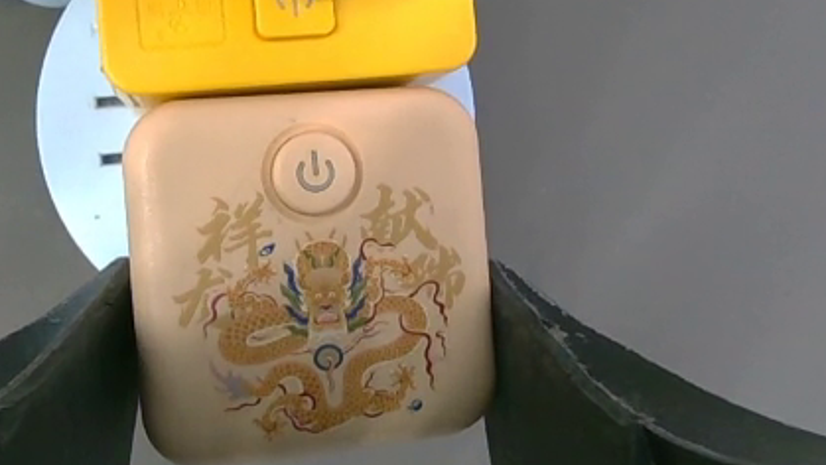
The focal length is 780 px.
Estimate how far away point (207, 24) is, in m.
0.12
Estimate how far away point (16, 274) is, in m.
0.19
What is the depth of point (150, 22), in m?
0.12
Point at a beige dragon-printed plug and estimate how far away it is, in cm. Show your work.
Position in the image: (310, 247)
Endpoints: (132, 287), (486, 261)
Span in the image = √((486 − 132)² + (287 − 261)²) = 355 px
True span ≈ 5.6 cm
Depth = focal length × true span / span in the image = 780 × 5.6 / 355 = 12.3 cm
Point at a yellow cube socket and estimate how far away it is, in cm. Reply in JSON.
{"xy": [198, 20], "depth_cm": 11.6}
